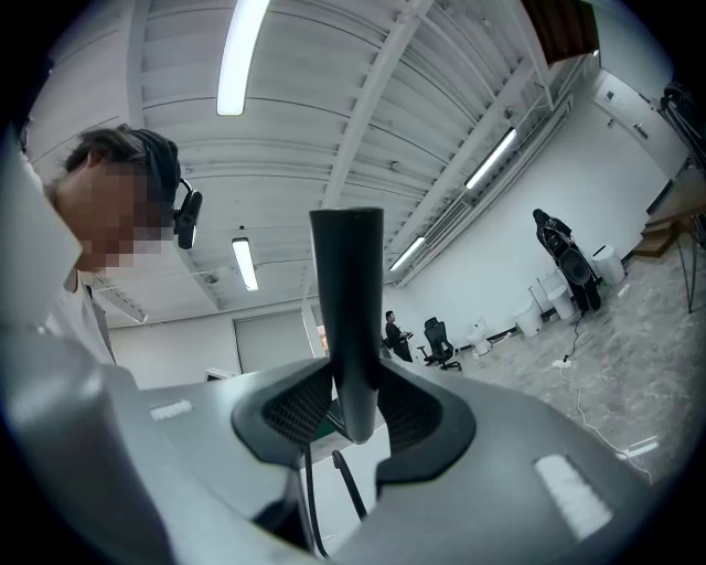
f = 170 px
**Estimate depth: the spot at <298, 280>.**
Depth: 132.2 inches.

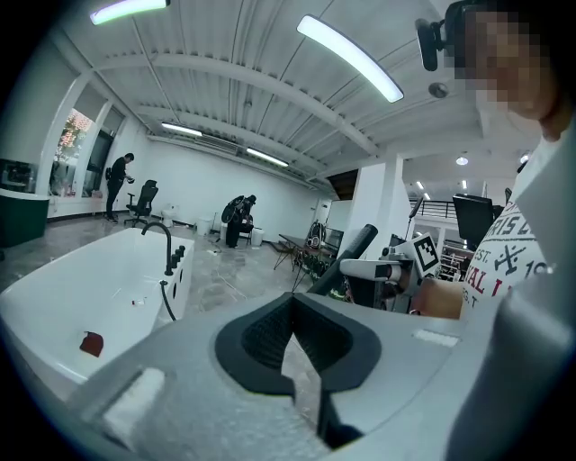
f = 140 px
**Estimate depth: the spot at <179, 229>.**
Depth: 130.3 inches.

